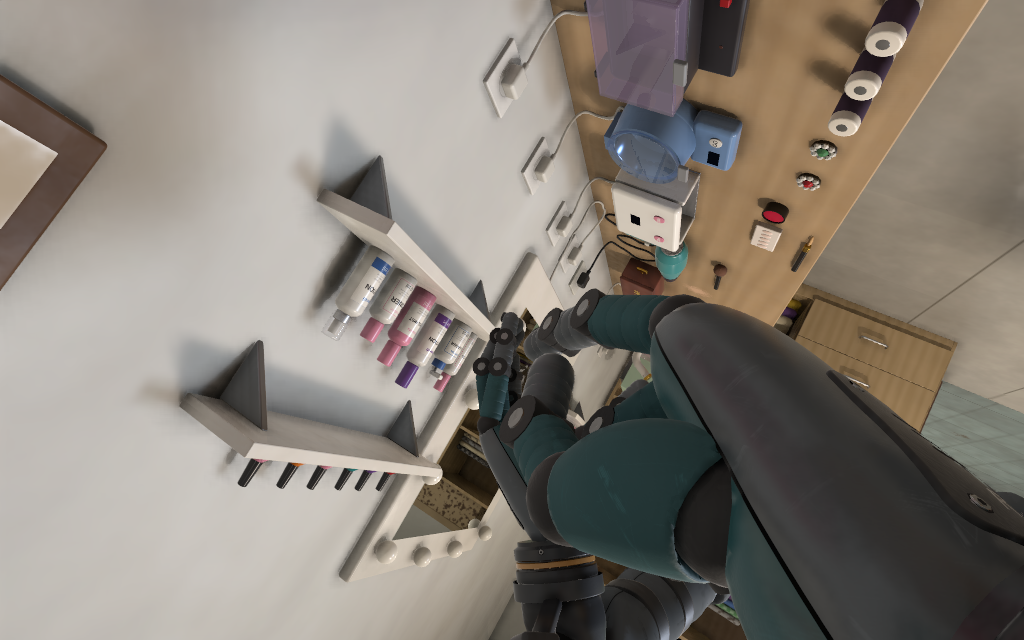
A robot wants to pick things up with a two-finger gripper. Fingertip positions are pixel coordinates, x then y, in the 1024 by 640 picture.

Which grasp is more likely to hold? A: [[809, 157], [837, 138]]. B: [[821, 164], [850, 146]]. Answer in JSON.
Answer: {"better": "A", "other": "slips"}

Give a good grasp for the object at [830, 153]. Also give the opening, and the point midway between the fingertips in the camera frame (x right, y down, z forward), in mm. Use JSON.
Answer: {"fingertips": [[798, 147], [848, 148]], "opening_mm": 73, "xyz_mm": [476, -264, 833]}

